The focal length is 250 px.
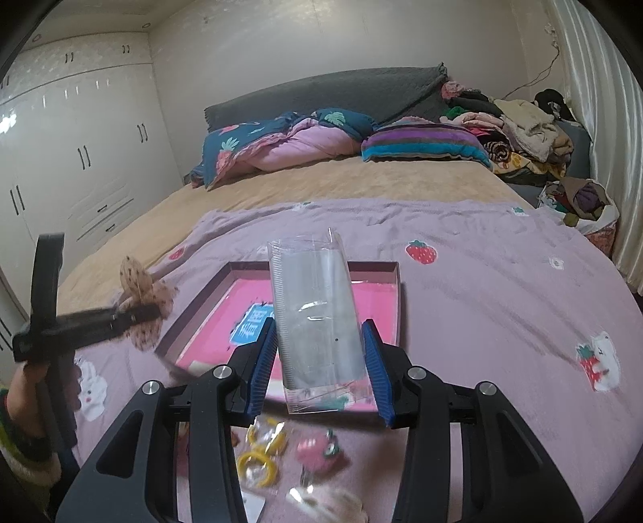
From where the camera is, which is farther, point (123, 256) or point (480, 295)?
point (123, 256)

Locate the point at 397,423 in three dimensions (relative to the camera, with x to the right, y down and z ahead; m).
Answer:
(0.024, 0.049, 0.063)

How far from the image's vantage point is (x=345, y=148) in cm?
119.6

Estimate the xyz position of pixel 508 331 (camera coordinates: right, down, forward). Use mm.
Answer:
(238, 84, 235)

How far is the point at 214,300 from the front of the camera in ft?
1.311

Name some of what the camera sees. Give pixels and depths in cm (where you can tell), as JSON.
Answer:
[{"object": "wardrobe", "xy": [80, 161]}, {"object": "clear plastic bag", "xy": [314, 306]}, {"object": "bow", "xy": [141, 285], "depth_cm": 22.6}, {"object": "pink strawberry clip", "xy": [318, 449], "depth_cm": 16.2}]

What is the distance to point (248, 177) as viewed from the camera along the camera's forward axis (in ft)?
4.199

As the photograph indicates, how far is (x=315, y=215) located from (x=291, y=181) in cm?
48.0

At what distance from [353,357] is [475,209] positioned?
577mm

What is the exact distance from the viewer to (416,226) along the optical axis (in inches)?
19.25

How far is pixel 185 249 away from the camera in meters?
0.563

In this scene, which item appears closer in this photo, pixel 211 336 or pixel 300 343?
pixel 300 343

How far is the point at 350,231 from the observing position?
1.691 ft

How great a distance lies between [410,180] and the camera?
30.42 inches

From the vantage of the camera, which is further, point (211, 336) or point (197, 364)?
point (211, 336)

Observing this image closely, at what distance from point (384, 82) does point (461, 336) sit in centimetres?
200.2

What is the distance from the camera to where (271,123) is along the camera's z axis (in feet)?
4.023

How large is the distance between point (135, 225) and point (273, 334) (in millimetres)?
1422
